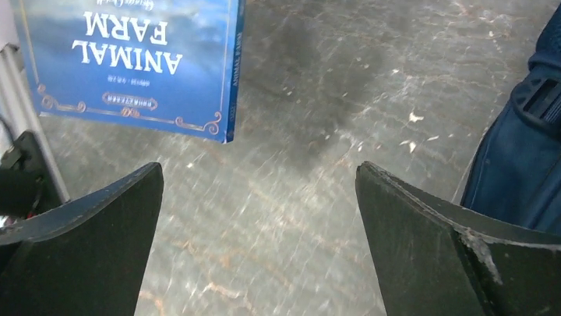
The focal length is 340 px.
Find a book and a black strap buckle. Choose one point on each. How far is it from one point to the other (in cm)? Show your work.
Book: at (129, 9), depth ≈ 20.5 cm
Black strap buckle: at (552, 101), depth ≈ 20.5 cm
Gap in the image plane ≈ 26.5 cm
Depth gap = 20.5 - 20.5 = 0.0 cm
Total distance = √(gap in the image plane² + depth gap²) = √(26.5² + 0.0²) = 26.5 cm
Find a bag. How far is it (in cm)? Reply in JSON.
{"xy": [540, 194], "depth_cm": 17.8}
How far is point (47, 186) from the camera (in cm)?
43.7
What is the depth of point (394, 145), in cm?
28.4
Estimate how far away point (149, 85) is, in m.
0.224
